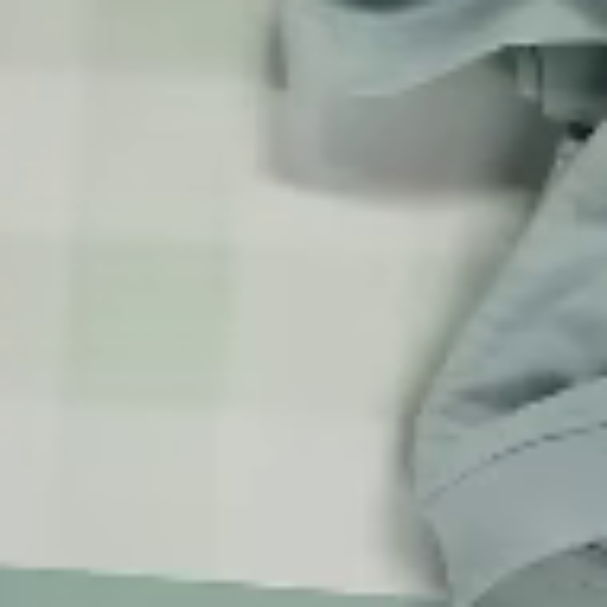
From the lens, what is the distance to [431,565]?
1.139 ft

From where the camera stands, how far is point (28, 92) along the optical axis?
0.36 m

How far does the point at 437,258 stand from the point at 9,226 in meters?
0.10

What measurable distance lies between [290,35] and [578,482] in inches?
4.90

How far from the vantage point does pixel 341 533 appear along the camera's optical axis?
1.138ft

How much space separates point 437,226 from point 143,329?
7.3cm

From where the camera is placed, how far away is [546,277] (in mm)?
359

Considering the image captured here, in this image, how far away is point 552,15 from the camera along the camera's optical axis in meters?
0.36

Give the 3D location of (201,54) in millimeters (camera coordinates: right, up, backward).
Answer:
(-25, 60, -364)

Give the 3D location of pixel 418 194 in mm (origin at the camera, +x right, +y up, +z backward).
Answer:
(26, 25, -361)

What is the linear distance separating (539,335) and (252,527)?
3.16 inches

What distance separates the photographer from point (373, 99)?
36.5 cm

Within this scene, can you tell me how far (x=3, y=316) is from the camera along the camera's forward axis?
352 mm

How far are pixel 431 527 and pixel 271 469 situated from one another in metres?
0.04

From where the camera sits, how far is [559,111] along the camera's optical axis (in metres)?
0.36

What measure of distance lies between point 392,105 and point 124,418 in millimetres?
98

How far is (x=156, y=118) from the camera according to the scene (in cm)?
36.1

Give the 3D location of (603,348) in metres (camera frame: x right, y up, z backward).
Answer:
(0.069, -0.011, -0.358)
